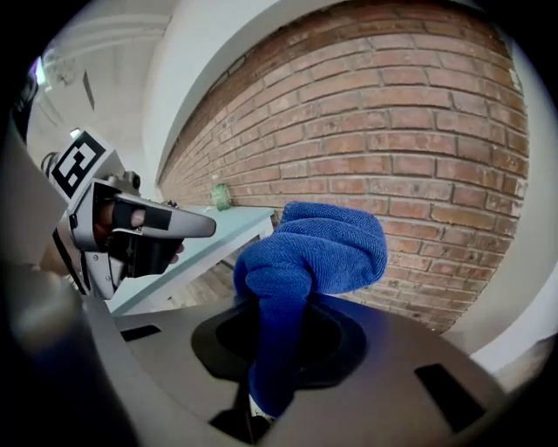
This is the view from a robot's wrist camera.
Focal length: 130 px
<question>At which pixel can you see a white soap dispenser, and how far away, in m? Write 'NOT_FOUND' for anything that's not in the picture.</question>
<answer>NOT_FOUND</answer>
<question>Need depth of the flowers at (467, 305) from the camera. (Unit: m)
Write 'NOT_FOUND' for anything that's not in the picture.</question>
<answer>NOT_FOUND</answer>
<question>What distance separates pixel (243, 215) from the camera? (Unit: m)</question>
<answer>0.577 m.</answer>
<question>Where in the image do you see the cloth, and how far from the camera (in m)? Write 'NOT_FOUND' for anything that's not in the picture.</question>
<answer>(307, 259), 0.080 m</answer>
